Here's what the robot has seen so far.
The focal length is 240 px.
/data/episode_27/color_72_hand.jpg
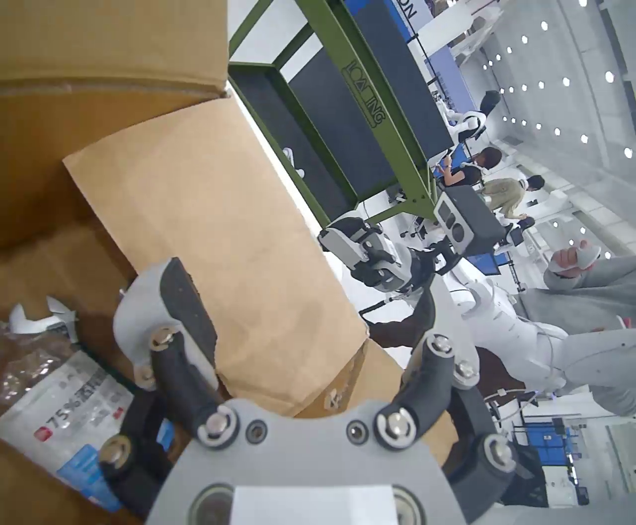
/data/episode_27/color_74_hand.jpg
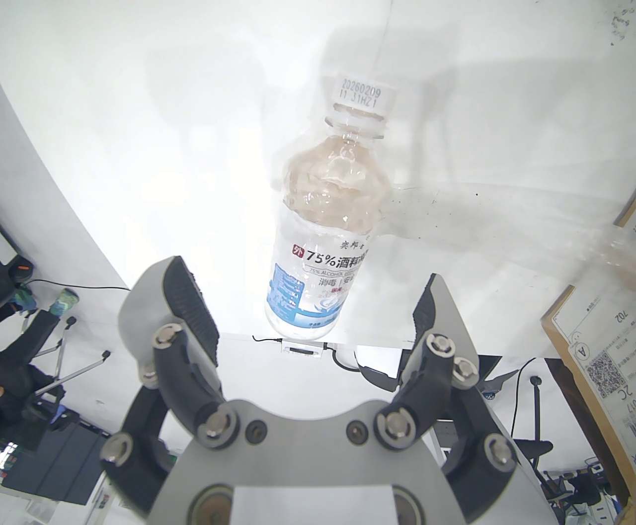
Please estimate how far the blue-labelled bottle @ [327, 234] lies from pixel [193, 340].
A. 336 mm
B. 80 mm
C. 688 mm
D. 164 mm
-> B.
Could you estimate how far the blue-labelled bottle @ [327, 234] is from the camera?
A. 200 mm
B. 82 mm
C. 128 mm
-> C.
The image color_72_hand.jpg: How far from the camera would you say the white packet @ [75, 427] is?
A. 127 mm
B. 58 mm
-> A.
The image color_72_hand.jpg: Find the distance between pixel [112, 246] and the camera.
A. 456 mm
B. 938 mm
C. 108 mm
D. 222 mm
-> D.
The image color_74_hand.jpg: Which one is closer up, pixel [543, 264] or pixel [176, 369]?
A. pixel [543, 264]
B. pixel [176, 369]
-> B.
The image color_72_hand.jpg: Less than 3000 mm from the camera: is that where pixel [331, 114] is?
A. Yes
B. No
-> A.
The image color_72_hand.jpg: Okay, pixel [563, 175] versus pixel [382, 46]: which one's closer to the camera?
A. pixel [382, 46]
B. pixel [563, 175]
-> A.
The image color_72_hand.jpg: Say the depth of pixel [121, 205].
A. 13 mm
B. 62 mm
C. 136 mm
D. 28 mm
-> C.
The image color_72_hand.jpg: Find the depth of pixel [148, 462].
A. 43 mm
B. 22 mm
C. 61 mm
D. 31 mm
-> C.
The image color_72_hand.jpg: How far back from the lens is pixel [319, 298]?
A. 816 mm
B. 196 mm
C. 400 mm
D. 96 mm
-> B.
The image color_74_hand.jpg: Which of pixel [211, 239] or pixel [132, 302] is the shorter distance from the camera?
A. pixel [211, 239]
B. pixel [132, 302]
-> B.
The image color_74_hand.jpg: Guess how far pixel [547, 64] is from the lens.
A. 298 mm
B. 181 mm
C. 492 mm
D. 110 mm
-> D.
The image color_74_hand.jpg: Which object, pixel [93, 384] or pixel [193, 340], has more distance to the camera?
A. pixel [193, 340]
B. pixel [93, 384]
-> B.
